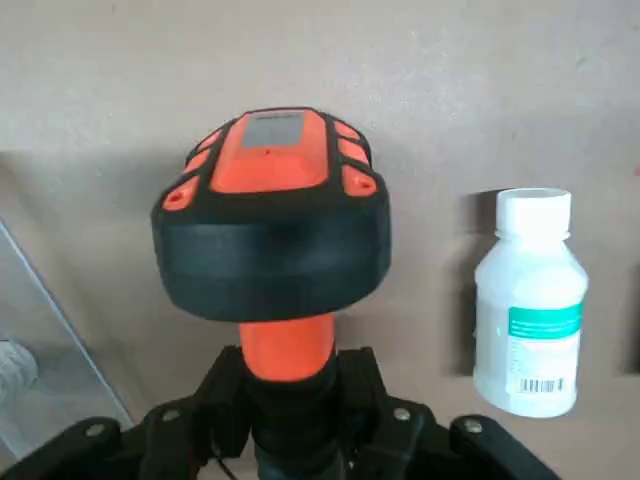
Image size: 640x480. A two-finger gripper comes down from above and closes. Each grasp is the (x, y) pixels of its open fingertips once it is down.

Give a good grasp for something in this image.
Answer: [[423, 309], [602, 282]]

